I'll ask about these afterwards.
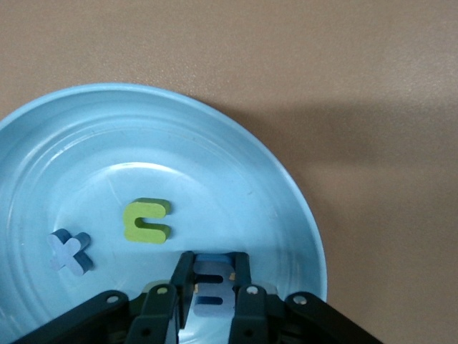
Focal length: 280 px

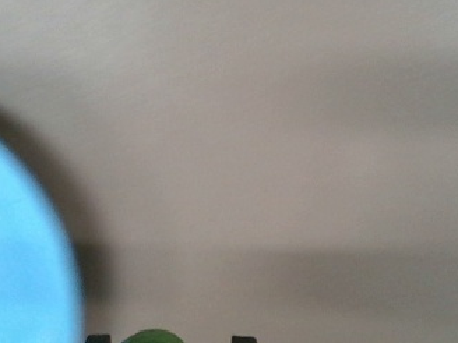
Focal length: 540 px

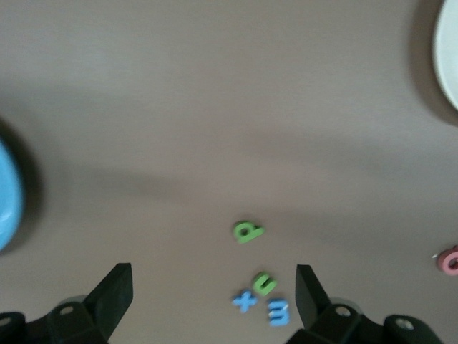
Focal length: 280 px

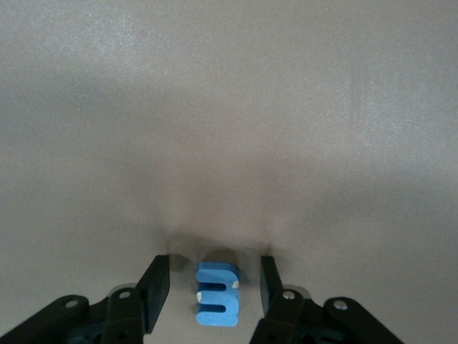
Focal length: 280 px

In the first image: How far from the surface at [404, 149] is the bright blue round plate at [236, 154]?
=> ~86 mm
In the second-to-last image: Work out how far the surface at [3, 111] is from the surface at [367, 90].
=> ~402 mm
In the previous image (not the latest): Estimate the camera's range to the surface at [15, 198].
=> ~303 mm
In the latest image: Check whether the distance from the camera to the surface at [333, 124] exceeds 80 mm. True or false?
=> true
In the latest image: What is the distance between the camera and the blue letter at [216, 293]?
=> ~153 mm
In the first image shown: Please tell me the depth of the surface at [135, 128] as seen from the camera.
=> ~144 mm
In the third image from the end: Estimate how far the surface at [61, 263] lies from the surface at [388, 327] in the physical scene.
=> ~154 mm
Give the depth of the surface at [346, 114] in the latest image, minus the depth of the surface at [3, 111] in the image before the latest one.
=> -168 mm
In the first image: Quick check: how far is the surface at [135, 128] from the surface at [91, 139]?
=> ~26 mm
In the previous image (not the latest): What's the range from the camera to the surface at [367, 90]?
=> ~304 mm
